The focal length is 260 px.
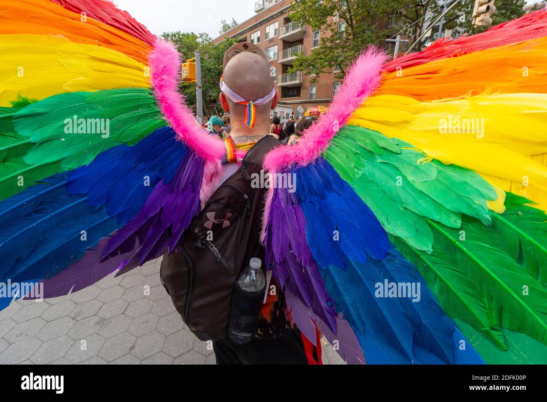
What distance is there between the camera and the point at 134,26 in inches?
43.8

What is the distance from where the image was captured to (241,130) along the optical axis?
1255 mm

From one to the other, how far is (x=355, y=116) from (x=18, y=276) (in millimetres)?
1299

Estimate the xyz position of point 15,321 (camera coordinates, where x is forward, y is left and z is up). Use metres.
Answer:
(2.60, 2.62, -1.23)

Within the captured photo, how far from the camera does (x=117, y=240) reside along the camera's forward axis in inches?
37.8

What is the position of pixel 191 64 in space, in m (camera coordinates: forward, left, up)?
(6.23, 2.00, 3.33)

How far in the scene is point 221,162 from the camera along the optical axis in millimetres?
1133

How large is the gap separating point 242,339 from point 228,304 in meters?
0.17

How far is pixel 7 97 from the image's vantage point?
2.60ft

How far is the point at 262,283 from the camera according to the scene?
1.06 metres

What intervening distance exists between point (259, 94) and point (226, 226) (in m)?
0.64

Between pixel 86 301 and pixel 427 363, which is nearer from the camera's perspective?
pixel 427 363

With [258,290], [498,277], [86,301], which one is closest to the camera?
[498,277]

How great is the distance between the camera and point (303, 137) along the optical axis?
3.60ft

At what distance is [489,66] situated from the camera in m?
0.86

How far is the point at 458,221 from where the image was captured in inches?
29.3

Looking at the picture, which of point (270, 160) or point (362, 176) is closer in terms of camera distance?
point (362, 176)

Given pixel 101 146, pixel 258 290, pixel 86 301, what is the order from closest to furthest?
pixel 101 146
pixel 258 290
pixel 86 301

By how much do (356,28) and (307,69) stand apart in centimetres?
306

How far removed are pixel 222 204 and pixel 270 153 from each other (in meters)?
0.28

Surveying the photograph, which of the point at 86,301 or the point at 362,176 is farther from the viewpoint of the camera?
the point at 86,301

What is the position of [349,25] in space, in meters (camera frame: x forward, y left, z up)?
(12.75, -3.80, 8.78)

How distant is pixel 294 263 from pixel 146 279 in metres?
3.04
